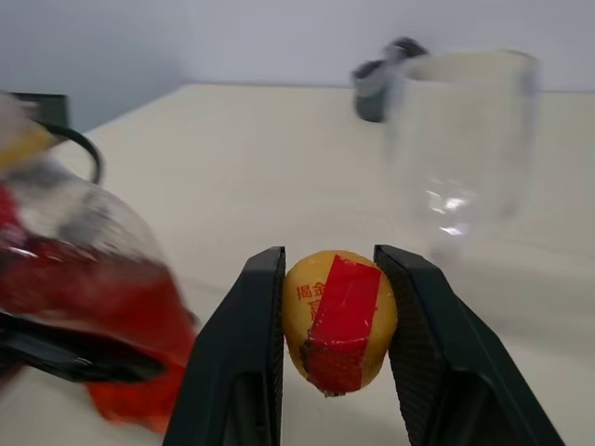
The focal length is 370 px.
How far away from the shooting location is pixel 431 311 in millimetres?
66

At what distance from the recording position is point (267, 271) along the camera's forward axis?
77 mm

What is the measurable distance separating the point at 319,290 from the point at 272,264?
12 mm

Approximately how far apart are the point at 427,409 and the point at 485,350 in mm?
15

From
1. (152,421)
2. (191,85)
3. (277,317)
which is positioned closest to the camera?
(277,317)

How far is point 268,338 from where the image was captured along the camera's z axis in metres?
0.061

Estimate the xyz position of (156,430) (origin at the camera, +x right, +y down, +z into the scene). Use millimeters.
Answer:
(-74, 114, 199)

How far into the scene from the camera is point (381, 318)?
72 millimetres

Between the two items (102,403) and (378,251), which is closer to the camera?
(378,251)

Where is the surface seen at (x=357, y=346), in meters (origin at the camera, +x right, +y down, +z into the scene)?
(0.012, 0.023, 0.069)

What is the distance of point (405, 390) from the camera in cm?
7.4

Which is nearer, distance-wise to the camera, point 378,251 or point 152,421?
point 378,251

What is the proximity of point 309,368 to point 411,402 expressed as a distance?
2.1 centimetres

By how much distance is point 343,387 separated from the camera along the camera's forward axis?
0.078m

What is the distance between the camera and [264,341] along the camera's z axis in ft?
0.198

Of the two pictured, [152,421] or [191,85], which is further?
[191,85]

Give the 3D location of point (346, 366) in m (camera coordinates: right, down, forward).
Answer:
(0.011, 0.029, 0.072)

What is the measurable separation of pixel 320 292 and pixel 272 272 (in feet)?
0.035

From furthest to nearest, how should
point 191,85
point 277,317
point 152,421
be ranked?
point 191,85 → point 152,421 → point 277,317

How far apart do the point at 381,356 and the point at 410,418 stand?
13 mm

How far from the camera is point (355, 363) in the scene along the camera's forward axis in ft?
0.237

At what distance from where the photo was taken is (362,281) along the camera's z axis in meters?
0.077
